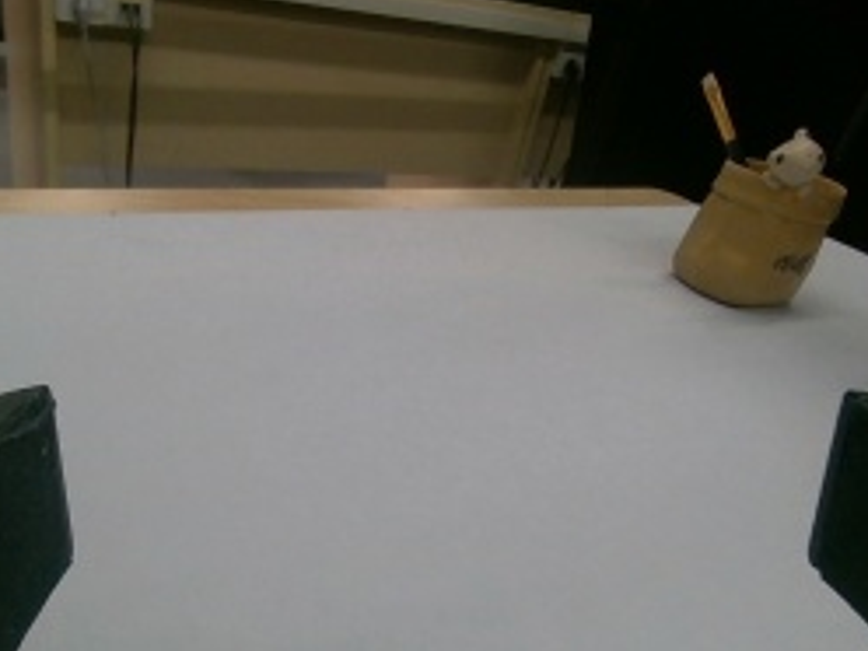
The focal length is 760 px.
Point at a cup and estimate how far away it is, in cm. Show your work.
Pixel: (754, 250)
Opposite edges: (724, 299), (780, 186)
Apparent span = √((780 - 724)² + (299 - 186)²) = 126 px
Physical span ≈ 7.0 cm
Distance from the camera = focal length · physical span / apparent span = 760 · 7.0 / 126 = 42.2 cm
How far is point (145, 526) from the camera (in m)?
0.226
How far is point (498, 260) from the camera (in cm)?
46.3
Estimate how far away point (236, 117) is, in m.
1.631
